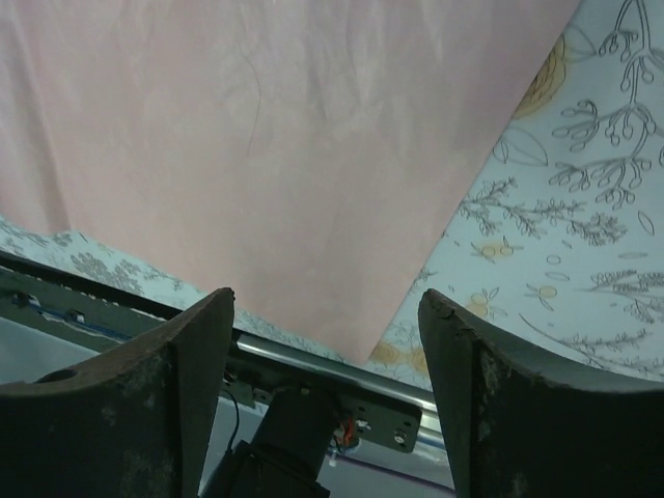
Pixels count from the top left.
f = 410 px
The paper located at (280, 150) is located 10.9 centimetres from the end effector's fingertips.
